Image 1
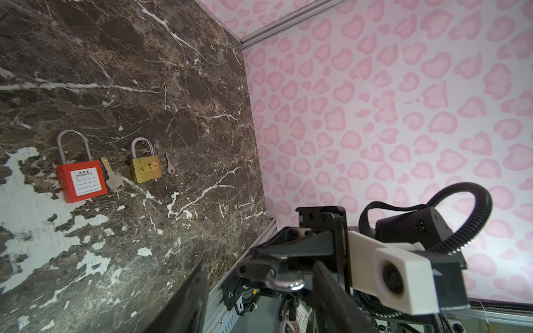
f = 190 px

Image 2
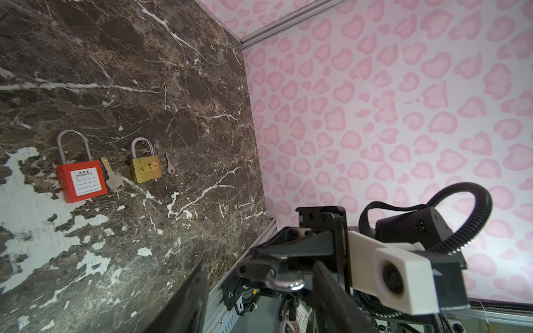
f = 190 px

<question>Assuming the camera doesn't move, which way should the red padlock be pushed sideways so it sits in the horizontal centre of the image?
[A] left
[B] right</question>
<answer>B</answer>
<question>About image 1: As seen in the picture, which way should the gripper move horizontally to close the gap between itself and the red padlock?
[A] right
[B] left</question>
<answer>B</answer>
